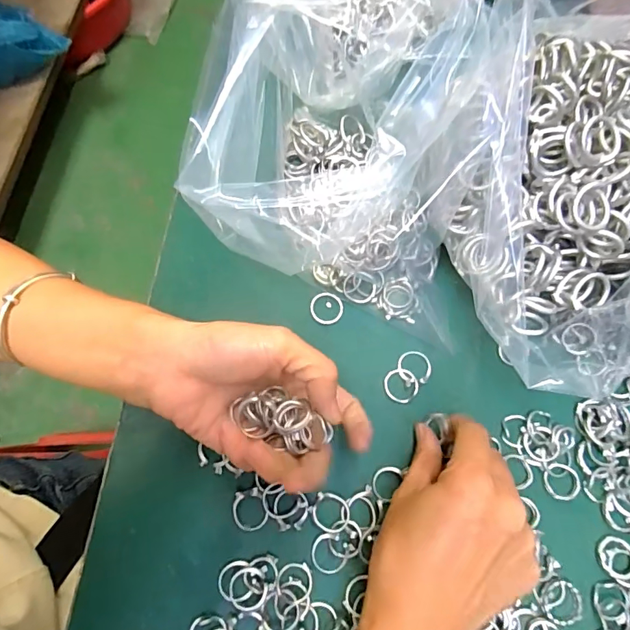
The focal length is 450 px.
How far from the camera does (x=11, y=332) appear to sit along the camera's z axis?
0.823ft

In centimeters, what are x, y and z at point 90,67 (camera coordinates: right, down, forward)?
(-59.5, -65.3, 119.9)

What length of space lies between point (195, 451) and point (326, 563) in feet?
0.336

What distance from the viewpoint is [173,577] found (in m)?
0.259

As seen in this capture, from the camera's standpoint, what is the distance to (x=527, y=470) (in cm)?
28.6

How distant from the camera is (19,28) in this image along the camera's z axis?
886 mm

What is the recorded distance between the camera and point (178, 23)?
50.72 inches

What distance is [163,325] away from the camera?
0.770ft

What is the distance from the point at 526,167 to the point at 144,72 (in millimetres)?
1283

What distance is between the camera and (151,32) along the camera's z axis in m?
1.275

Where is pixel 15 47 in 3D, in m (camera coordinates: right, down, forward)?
(-0.576, -0.513, 0.868)

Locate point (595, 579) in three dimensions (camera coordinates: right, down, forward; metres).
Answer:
(0.165, 0.157, 0.270)

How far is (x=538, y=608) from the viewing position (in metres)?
0.264

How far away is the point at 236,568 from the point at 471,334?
21.0 cm

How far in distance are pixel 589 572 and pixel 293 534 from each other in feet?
0.581

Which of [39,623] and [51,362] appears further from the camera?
[39,623]

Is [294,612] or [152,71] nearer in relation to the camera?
[294,612]

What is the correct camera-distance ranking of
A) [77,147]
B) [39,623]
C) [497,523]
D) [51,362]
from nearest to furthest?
[497,523] < [51,362] < [39,623] < [77,147]

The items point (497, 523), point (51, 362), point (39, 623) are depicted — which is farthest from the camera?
point (39, 623)

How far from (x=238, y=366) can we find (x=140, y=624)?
0.527 feet

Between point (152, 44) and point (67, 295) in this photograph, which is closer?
point (67, 295)

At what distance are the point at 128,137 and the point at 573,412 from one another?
1229 millimetres

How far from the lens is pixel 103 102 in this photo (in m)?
1.197
